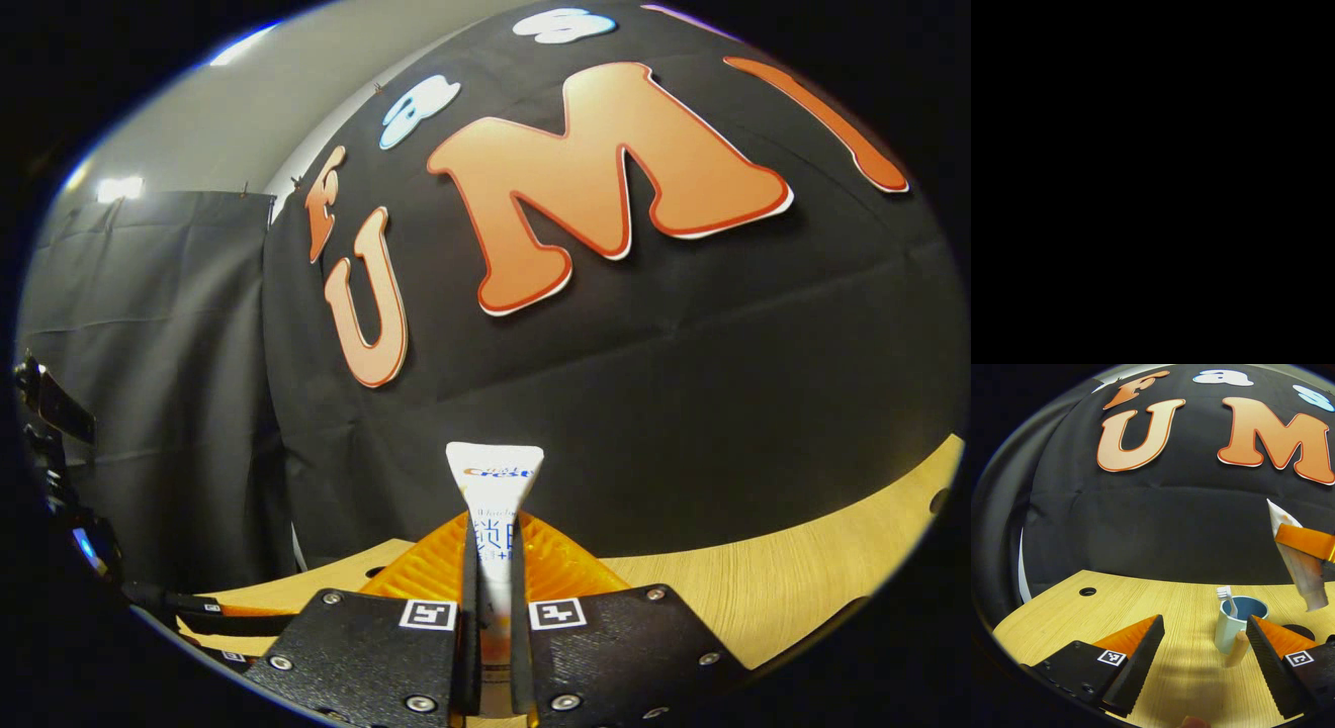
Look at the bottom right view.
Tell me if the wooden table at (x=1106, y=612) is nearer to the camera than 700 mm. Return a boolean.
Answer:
True
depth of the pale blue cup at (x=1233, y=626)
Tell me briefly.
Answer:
Roughly 196 mm.
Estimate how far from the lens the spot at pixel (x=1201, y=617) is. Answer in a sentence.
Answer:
The camera is 357 mm from the spot at pixel (x=1201, y=617).
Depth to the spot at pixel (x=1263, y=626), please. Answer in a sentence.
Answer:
It's roughly 96 mm from the lens.
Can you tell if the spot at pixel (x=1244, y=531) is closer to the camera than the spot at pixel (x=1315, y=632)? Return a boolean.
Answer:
False
